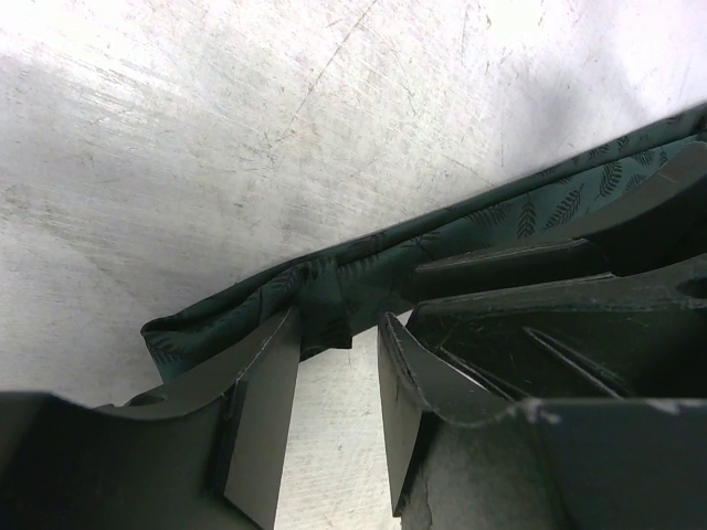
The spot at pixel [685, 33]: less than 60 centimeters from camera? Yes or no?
Yes.

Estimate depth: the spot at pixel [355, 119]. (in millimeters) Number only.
156

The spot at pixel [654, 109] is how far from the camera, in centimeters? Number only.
29.9

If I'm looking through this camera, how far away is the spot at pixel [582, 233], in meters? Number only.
0.155

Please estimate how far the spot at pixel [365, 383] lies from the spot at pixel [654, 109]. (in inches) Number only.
11.0

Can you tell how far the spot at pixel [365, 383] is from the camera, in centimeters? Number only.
20.1

